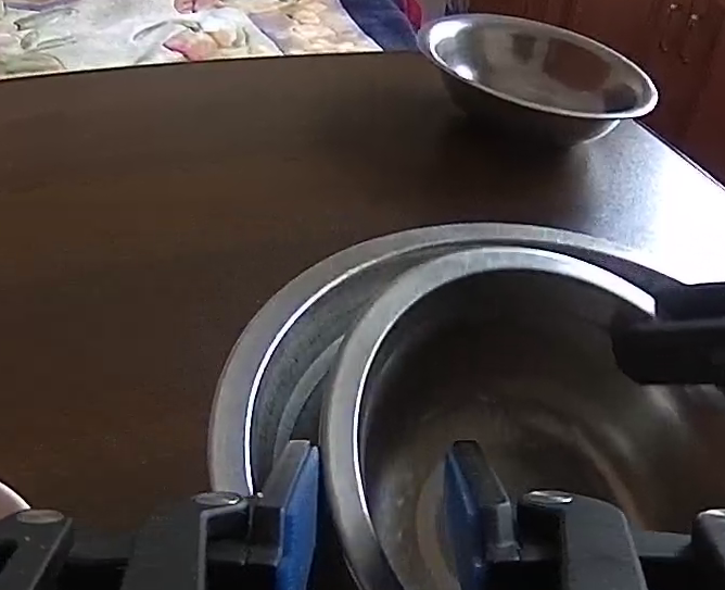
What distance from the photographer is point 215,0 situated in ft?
4.186

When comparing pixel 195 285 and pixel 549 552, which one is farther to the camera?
pixel 195 285

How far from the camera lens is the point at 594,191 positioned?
40.2 centimetres

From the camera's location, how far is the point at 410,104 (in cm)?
44.6

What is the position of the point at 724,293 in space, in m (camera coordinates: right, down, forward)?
(0.100, 0.000, 0.208)

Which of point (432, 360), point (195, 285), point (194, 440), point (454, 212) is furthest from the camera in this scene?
point (454, 212)

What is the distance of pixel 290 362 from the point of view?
183mm

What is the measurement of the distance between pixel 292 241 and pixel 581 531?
24.6cm

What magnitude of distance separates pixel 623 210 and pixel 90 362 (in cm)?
26.8

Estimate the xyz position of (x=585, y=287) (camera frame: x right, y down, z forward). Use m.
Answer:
(0.060, -0.002, 0.213)

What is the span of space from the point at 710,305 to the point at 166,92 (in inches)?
12.13

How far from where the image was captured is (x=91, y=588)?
0.092m

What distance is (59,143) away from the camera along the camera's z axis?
36.2 centimetres

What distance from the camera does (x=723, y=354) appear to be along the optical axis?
18.9 cm

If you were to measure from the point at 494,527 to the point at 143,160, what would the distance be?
0.295 meters

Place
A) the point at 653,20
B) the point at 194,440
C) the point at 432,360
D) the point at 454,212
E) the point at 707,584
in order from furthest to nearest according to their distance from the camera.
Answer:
1. the point at 653,20
2. the point at 454,212
3. the point at 194,440
4. the point at 432,360
5. the point at 707,584

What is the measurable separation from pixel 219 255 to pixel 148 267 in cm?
2.9

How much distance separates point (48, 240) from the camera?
30.5cm

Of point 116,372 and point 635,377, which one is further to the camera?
point 116,372

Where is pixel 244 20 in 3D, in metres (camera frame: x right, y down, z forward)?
(-0.191, -0.440, 1.242)

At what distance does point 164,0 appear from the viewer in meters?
1.255

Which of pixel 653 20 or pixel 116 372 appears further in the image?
pixel 653 20

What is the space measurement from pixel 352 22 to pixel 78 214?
105.5 cm
